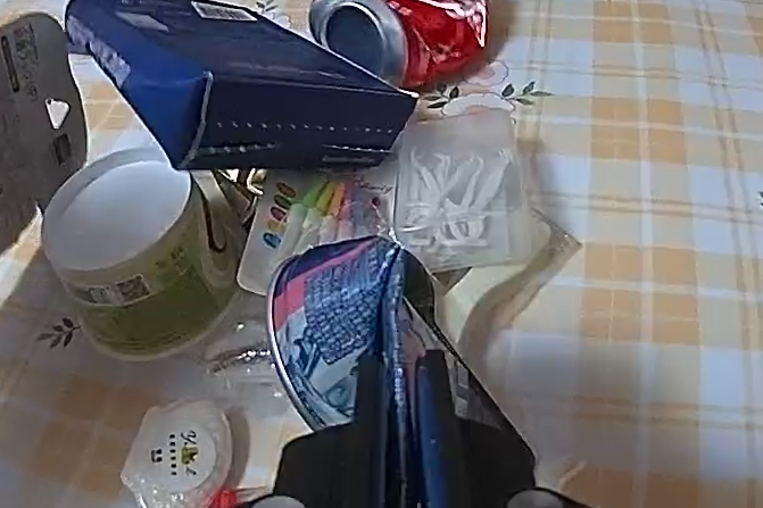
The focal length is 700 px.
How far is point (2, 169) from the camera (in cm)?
28.0
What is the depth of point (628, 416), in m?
0.240
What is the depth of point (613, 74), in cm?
37.9
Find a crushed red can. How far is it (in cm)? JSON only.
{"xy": [404, 13], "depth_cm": 36.3}
